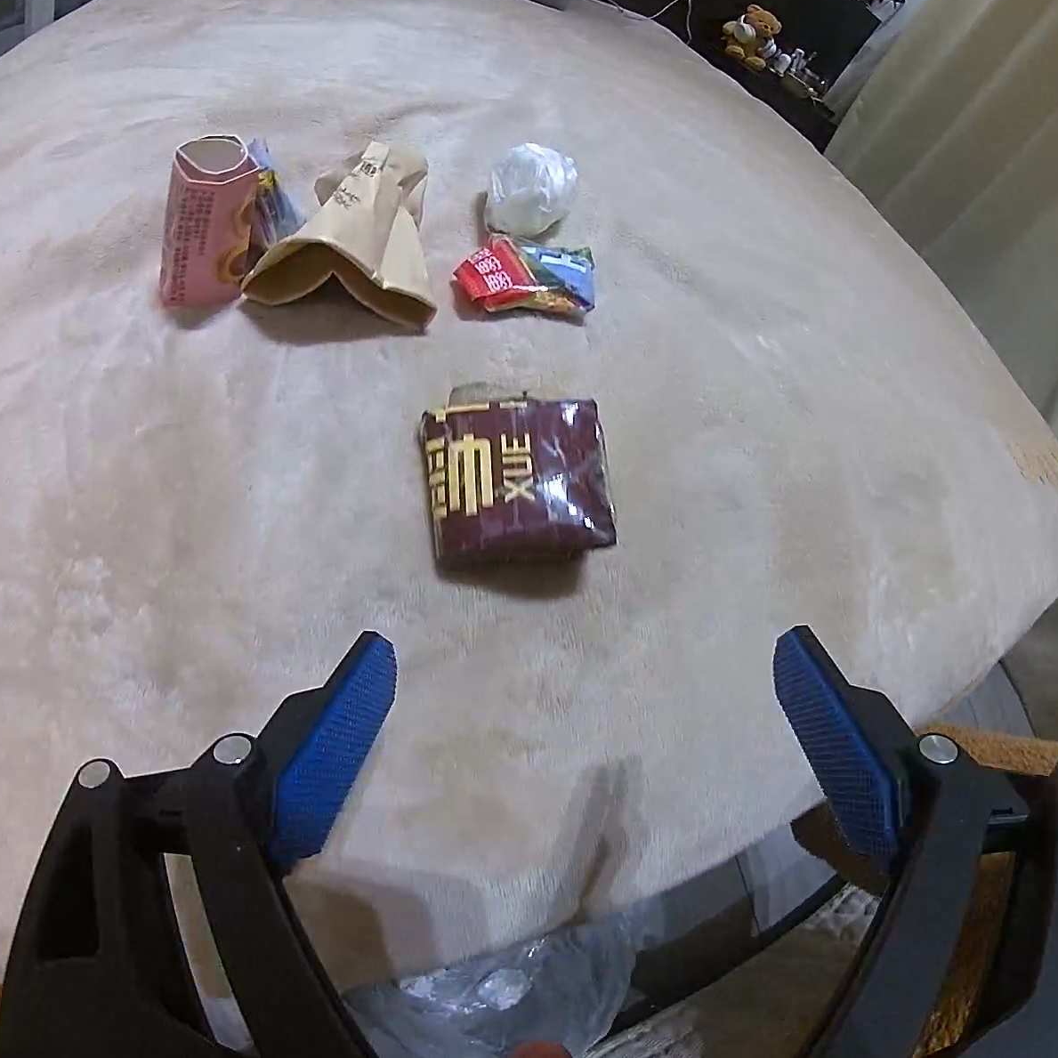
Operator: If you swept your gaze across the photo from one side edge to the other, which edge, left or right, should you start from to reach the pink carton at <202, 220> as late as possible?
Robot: right
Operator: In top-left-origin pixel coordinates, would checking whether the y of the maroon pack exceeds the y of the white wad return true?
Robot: yes
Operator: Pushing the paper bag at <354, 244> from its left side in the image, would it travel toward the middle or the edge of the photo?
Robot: the middle
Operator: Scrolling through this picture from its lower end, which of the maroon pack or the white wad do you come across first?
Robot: the maroon pack
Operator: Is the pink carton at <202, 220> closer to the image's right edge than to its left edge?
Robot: no
